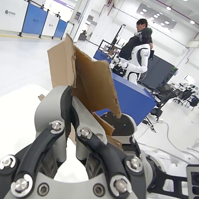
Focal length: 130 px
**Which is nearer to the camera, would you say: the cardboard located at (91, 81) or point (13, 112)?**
The cardboard located at (91, 81).

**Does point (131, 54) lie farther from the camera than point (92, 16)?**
No

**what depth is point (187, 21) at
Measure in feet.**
Somewhere near 21.7 feet.

